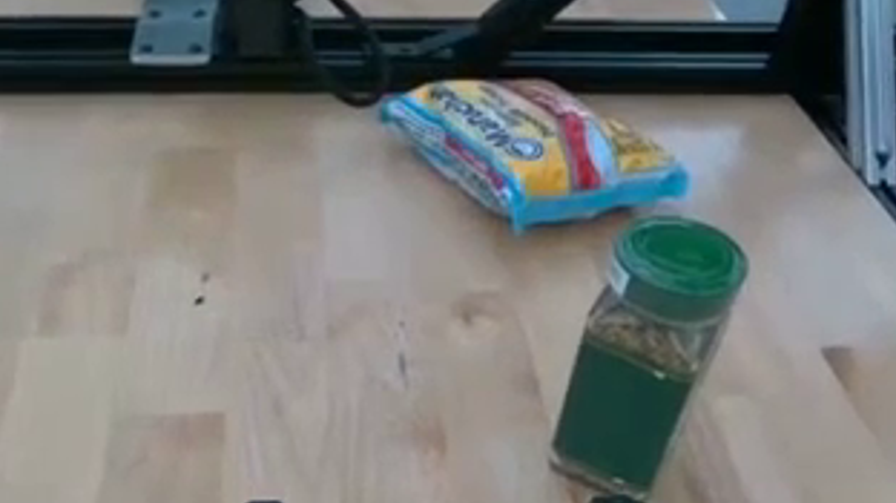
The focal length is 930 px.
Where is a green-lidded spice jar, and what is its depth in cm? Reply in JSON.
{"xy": [676, 260], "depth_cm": 31.1}
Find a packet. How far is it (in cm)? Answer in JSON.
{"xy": [544, 159], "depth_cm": 47.5}
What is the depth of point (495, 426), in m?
0.398
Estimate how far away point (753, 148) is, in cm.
57.5
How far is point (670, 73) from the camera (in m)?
0.615
